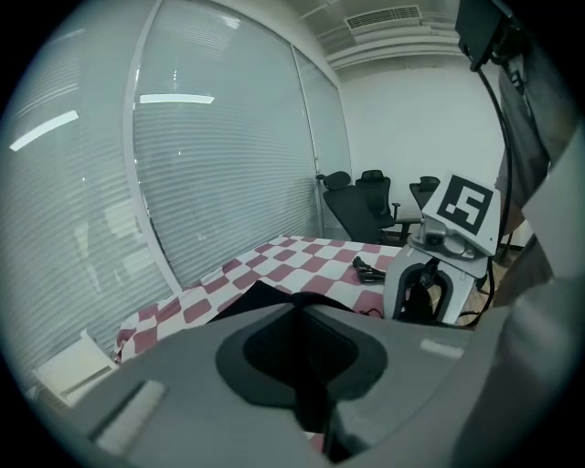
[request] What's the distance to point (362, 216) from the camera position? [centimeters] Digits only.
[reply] 98.6
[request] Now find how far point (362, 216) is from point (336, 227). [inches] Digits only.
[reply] 17.8
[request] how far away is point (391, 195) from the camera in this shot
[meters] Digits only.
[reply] 1.613
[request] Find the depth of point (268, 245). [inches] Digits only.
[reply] 25.5
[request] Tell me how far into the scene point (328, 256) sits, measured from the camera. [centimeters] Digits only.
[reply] 46.3
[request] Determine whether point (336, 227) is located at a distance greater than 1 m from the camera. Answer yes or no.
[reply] Yes
